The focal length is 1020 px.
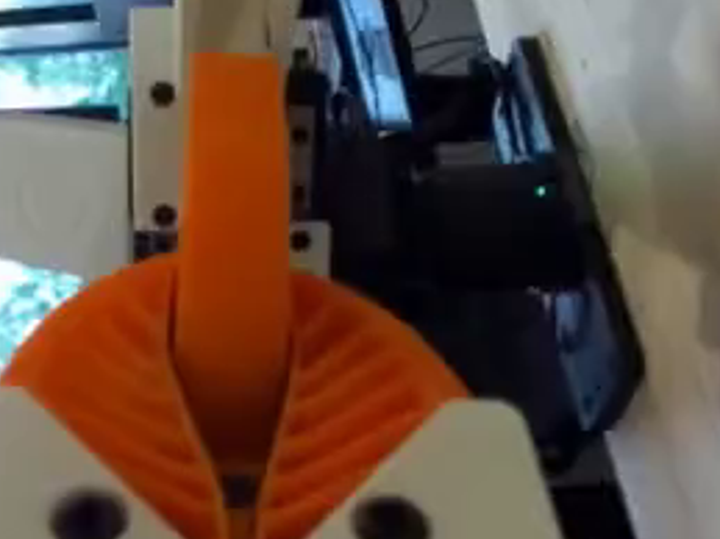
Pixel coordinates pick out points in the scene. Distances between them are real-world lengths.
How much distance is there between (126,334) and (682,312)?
0.30 meters

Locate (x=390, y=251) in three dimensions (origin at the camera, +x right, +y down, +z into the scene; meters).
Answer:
(0.013, -0.008, 0.475)

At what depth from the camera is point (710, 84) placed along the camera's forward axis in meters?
0.36

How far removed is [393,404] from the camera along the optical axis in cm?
13.6

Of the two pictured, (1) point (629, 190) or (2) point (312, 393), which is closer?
(2) point (312, 393)

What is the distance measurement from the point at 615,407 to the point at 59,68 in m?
3.33

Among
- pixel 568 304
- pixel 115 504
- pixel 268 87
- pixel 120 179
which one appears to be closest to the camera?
pixel 115 504

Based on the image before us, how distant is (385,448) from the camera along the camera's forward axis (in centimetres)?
12.8

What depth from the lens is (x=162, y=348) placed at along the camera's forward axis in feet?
0.46

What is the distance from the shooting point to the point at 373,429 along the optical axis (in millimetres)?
132

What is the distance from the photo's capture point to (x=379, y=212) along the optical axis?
1.542 ft

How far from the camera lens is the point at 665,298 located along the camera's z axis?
416mm

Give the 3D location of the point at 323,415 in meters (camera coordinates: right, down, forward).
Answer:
(-0.005, 0.019, 0.134)

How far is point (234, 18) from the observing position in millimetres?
296

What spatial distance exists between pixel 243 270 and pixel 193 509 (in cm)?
4.1

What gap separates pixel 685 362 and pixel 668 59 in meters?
0.11

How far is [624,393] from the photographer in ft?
1.49

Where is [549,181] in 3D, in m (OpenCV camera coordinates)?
(0.087, -0.042, 0.496)

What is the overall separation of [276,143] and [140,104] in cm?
18.5

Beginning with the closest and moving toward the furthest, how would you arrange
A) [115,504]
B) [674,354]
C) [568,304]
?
[115,504] → [674,354] → [568,304]

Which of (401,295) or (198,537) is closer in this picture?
(198,537)

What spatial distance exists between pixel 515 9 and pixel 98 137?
0.28m
